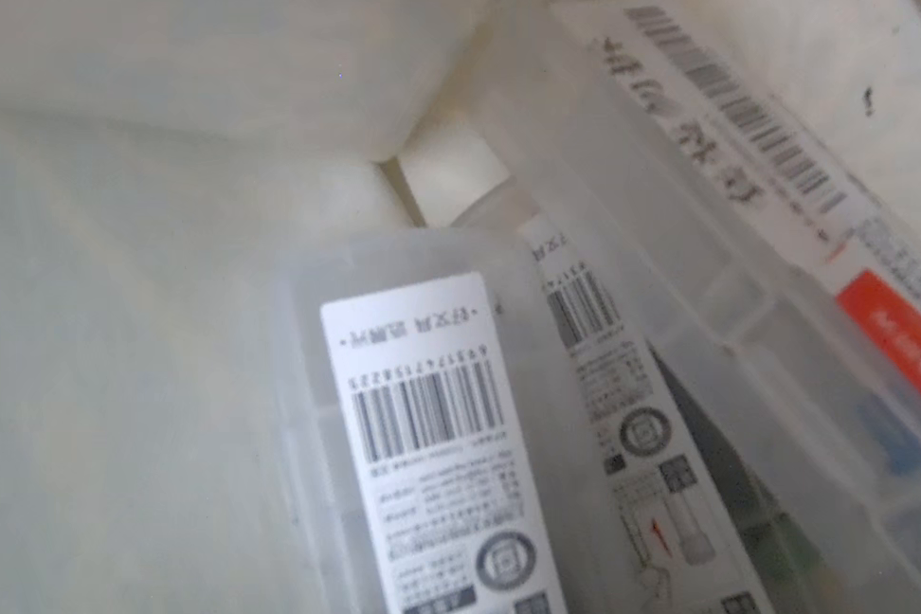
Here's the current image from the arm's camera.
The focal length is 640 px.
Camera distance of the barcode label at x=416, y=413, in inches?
It's about 3.7 in away.
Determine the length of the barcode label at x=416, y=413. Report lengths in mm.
About 21 mm.
